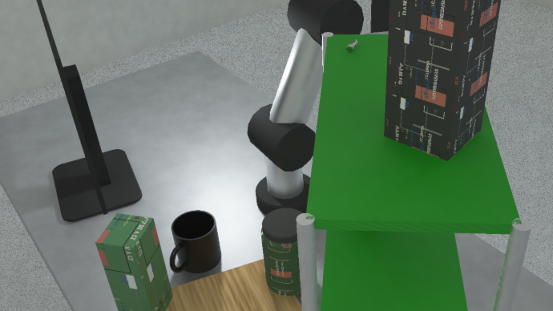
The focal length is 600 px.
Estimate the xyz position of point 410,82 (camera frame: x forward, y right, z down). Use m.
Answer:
(0.533, 0.119, -0.065)

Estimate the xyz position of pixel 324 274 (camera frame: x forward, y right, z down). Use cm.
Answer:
(76.1, 6.2, 15.1)

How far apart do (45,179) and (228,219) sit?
46.6 cm

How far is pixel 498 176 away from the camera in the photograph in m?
0.52

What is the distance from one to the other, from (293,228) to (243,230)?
9.36 inches

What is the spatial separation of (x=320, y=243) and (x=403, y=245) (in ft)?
1.25

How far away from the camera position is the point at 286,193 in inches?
47.84

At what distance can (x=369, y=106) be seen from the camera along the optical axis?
0.64 metres

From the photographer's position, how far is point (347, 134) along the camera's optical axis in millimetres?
595

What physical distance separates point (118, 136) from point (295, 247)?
0.72 m

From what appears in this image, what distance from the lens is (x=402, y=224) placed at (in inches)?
19.19

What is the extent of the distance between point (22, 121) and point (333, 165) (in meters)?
1.29

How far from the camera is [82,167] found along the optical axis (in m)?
1.41

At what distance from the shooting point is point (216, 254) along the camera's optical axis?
1.12m

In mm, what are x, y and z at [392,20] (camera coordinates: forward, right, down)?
(515, 99, -116)

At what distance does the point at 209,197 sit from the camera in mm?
1300

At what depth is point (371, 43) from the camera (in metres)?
0.76

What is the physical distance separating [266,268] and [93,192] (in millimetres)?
490

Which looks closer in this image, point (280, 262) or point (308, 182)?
point (280, 262)
